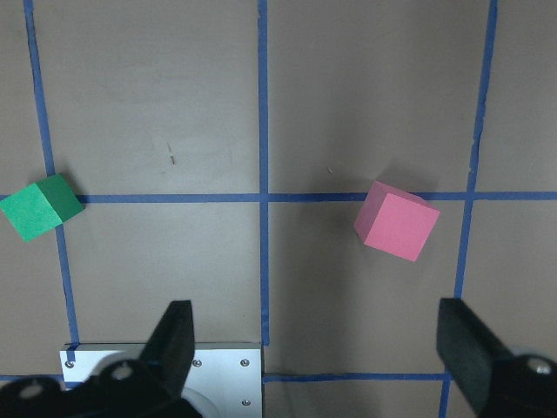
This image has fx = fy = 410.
Looking through the camera, point x=82, y=161 is about 17.7 inches away.
A straight line from point x=82, y=161 to point x=201, y=212 would be 5.6 inches long.
From the viewpoint of this photo, point x=155, y=152 is 17.7 inches away.
The camera depth at point x=204, y=117 is 17.3 inches.
The camera depth at point x=215, y=37 is 16.5 inches.
